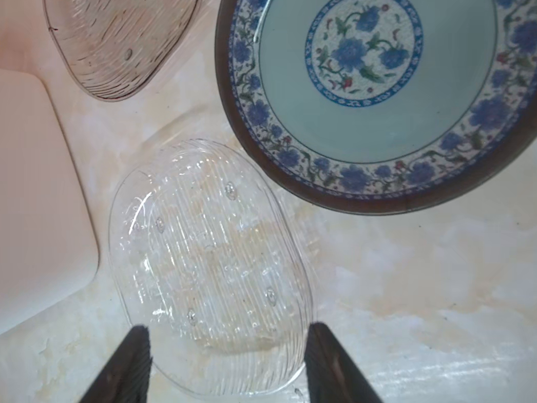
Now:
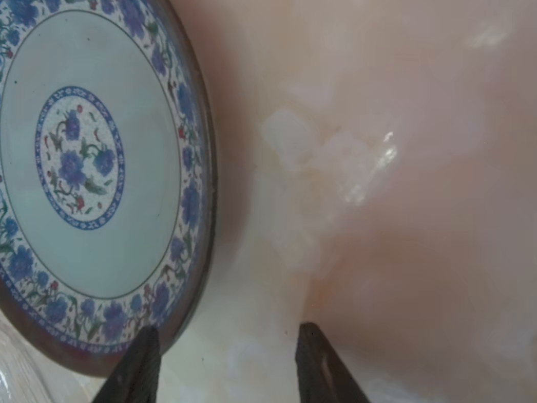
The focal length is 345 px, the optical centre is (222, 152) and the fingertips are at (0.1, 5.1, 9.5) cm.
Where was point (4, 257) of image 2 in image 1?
[244, 104]
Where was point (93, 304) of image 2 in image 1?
[328, 162]
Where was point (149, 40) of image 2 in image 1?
out of view
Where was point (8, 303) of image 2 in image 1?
[247, 140]
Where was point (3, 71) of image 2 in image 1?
out of view
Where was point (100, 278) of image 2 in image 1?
[343, 145]
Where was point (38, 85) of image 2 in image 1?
out of view
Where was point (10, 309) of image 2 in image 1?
[248, 144]
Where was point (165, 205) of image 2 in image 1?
[450, 107]
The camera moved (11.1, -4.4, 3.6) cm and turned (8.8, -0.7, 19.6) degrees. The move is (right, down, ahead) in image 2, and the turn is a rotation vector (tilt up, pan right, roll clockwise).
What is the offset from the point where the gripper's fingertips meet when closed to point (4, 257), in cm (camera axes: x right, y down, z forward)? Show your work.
In image 1: (244, 104)
Lens distortion: small
Without the rotation = (244, 104) rotated by (-8.8, 0.7, -19.6) degrees = (240, 151)
Disparity in x = 240 - 4 = 236 px
Pixels from centre = 240 - 222 = 18 px
Depth = (focal length * move right - pixels from centre * move ahead) / disparity = (345 * 11.1 - 18 * 3.6) / 236 = (3829.5 - 64.8) / 236 = 3764.7 / 236 = 16.0 cm
Right of the camera ~ -10.1 cm
Down from the camera ~ 4.6 cm
From the fingertips = (right, down, depth) - fingertips = (-10.1, 4.6, 16.0) - (0.1, 5.1, 9.5) = (-10.2, -0.5, 6.5) cm
Would the fingertips close on that exact spot? no
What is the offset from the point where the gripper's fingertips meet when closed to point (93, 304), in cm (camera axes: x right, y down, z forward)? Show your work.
In image 1: (328, 162)
Lens distortion: small
Without the rotation = (328, 162) rotated by (-8.8, 0.7, -19.6) degrees = (340, 177)
Disparity in x = 340 - 93 = 247 px
Pixels from centre = 340 - 222 = 118 px
Depth = (focal length * move right - pixels from centre * move ahead) / disparity = (345 * 11.1 - 118 * 3.6) / 247 = (3829.5 - 424.8) / 247 = 3404.7 / 247 = 13.8 cm
Right of the camera ~ -5.2 cm
Down from the camera ~ 5.7 cm
From the fingertips = (right, down, depth) - fingertips = (-5.2, 5.7, 13.8) - (0.1, 5.1, 9.5) = (-5.3, 0.6, 4.3) cm
Would the fingertips close on that exact spot? no
